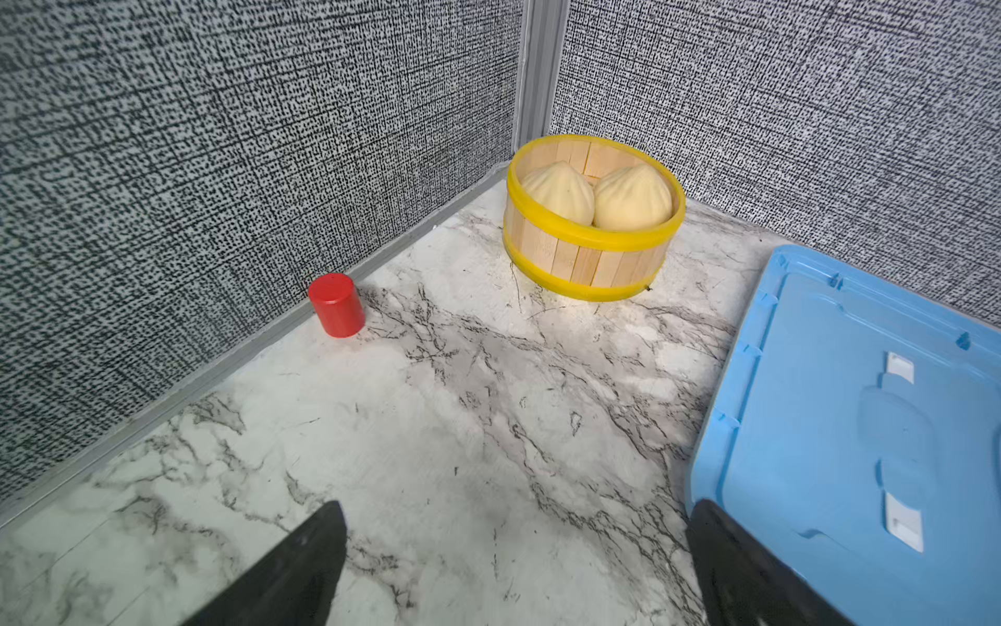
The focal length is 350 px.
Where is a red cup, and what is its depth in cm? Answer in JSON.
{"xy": [338, 304], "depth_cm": 23.9}
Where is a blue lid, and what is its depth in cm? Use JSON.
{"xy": [867, 434], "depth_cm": 25.1}
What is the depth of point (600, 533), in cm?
20.0
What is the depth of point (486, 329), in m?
0.281
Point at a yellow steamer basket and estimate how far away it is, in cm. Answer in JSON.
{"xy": [590, 253], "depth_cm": 27.9}
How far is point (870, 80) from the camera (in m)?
0.344
